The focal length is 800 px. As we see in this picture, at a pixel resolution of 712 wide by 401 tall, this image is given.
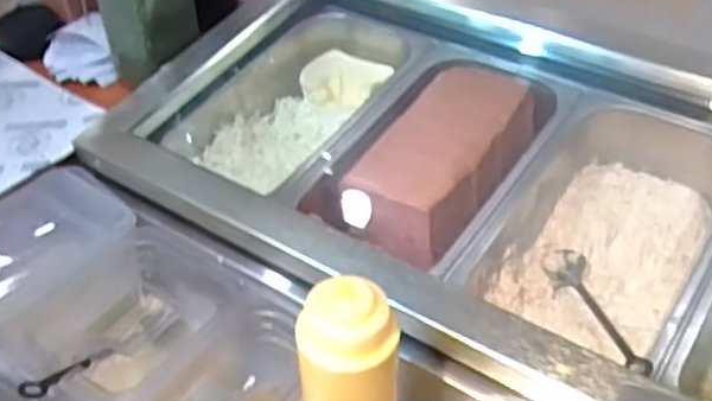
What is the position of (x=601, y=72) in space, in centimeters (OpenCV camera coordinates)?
(24.9, -13.0, 81.9)

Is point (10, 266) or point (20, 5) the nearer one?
point (10, 266)

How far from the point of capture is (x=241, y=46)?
910mm

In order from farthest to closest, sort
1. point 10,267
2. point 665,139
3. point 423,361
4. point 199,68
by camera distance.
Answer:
point 199,68 → point 665,139 → point 10,267 → point 423,361

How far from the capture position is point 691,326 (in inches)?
24.09

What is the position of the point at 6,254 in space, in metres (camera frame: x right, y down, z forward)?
(-0.309, 0.048, 0.704)

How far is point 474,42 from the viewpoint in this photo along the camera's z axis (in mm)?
879

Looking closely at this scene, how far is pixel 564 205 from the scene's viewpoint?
0.787 meters

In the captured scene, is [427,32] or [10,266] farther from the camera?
[427,32]

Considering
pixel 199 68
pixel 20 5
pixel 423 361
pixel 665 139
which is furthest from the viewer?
pixel 20 5

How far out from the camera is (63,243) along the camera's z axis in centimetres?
71.0

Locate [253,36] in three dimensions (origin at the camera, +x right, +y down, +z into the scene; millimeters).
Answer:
(-119, -190, 922)

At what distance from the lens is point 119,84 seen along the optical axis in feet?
2.964

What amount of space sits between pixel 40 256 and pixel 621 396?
1.599ft

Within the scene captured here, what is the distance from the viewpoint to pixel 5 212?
2.414 ft

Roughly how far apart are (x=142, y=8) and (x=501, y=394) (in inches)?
20.61

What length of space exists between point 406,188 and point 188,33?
0.324 m

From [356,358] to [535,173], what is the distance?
1.004 feet

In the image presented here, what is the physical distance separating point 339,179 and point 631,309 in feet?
0.932

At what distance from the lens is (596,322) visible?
67.4 centimetres

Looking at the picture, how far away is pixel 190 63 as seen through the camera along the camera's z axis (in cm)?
88.0

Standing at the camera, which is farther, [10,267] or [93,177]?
[93,177]

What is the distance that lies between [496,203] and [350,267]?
6.74 inches
